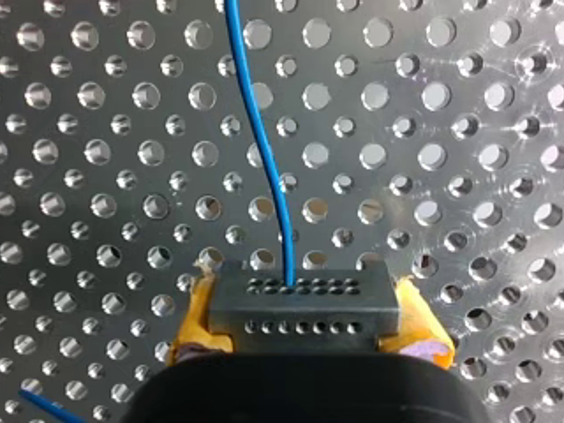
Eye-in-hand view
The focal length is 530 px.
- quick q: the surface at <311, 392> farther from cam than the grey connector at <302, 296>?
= no
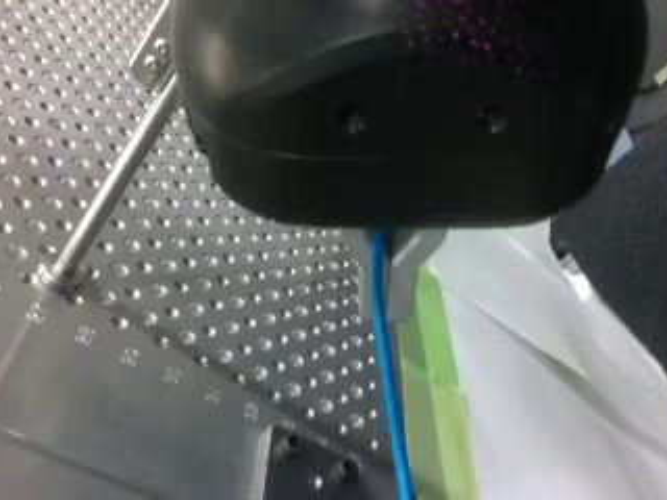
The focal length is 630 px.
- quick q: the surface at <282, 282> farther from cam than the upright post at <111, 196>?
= yes
